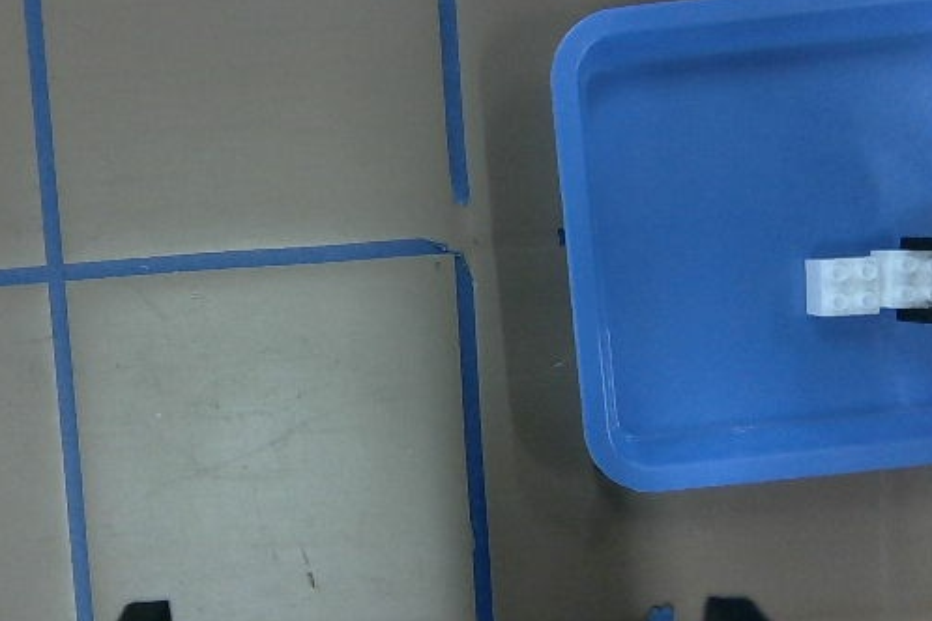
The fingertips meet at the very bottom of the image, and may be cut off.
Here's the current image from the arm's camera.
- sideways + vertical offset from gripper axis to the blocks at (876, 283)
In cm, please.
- right 26.6 centimetres, up 3.1 centimetres
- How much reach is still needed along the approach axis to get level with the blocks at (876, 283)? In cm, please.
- roughly 32.4 centimetres
